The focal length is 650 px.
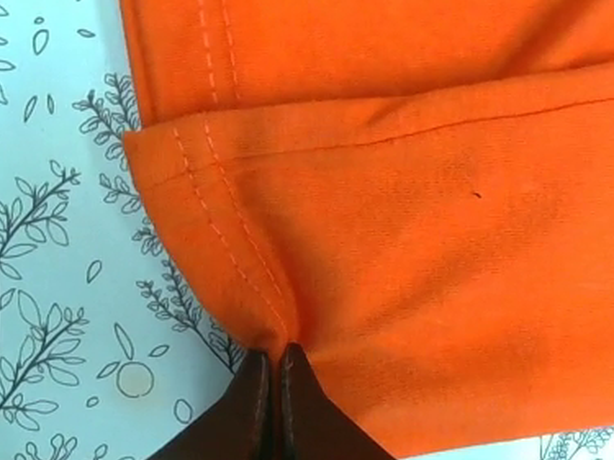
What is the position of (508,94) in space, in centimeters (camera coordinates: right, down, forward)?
(4.3, -2.9, 14.1)

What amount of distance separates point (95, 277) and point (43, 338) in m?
0.02

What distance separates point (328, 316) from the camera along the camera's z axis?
0.14m

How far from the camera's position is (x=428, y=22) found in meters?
0.14

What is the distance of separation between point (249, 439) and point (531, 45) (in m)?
0.10

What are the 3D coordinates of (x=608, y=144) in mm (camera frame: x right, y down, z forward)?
(67, -19, 146)

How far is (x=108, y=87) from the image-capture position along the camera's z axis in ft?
0.45

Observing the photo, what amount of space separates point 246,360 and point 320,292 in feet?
0.08

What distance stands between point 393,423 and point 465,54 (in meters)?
0.09

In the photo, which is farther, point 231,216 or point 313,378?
point 231,216

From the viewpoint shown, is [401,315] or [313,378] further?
[401,315]

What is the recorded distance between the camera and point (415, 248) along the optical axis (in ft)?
0.47

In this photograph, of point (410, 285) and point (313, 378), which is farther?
point (410, 285)

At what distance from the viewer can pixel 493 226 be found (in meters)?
0.15

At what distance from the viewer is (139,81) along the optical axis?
136mm

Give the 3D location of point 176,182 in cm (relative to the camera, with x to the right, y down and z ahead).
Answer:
(-2.8, -1.0, 13.8)

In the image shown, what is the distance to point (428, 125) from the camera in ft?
0.46

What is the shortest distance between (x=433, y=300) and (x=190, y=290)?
0.06 meters

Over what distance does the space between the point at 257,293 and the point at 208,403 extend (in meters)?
0.03

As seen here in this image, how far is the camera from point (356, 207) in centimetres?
14.2

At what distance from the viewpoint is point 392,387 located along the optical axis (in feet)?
0.49
